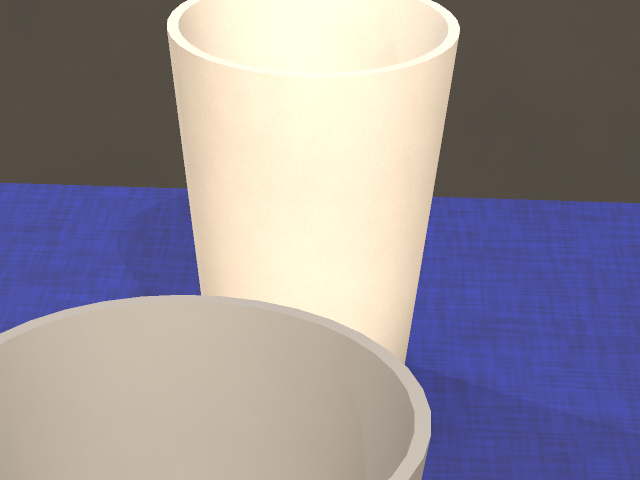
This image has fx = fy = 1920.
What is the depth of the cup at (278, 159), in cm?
50.6
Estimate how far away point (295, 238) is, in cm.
49.3
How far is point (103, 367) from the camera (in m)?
0.384
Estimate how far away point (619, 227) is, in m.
0.649
